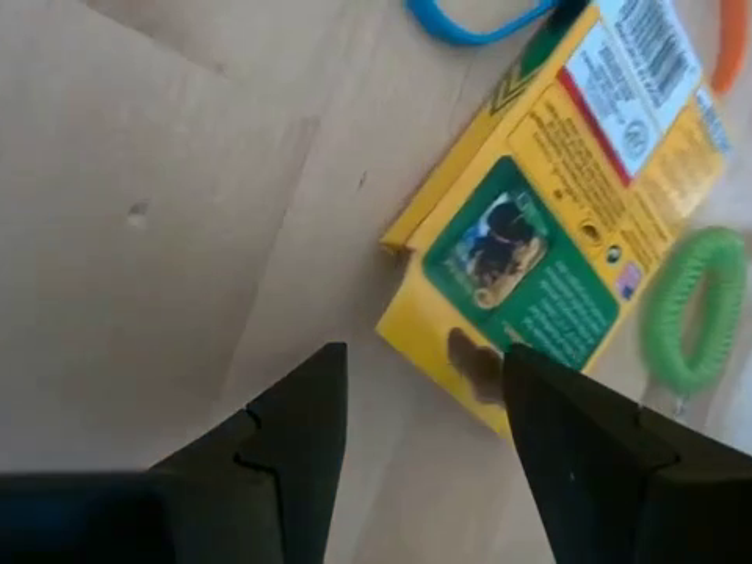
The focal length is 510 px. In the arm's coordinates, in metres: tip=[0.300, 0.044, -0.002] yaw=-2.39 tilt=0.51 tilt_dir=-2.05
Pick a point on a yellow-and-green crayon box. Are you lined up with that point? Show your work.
Yellow-and-green crayon box: pixel (560, 235)
Going straight down, the gripper lands at: (434, 366)
Offset right in the picture ≈ 0.037 m
Offset up in the picture ≈ 0.026 m
Picture right, in the arm's axes = (cos(yaw), sin(yaw)) = (cos(-2.39), sin(-2.39)) = (-0.731, -0.683)
Picture up, in the arm's axes = (-sin(yaw), cos(yaw)) = (0.683, -0.731)
Move = offset right × picture right + offset up × picture up = 0.037 × (-0.731, -0.683) + 0.026 × (0.683, -0.731) = (-0.009, -0.044) m
Target = tip + move = (0.300, 0.044) + (-0.009, -0.044) = (0.291, 0.000) m
Distance to move = √((-0.009)² + (-0.044)²) = 0.045 m
Lined up (within 0.02 m)? 0.045 ≥ 0.02, so no
